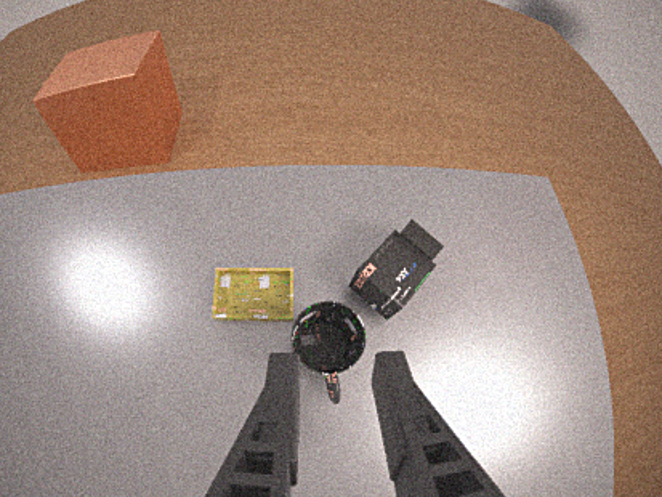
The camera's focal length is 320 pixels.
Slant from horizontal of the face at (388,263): 0°
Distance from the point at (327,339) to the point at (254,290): 0.132 metres
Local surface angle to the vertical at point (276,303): 90°
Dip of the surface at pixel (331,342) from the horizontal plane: 0°
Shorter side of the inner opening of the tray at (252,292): 0.069 metres
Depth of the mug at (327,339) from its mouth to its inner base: 0.091 metres
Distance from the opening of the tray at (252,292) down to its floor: 0.014 metres
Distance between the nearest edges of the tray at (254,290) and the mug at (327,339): 0.016 metres
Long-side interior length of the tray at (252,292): 0.110 metres
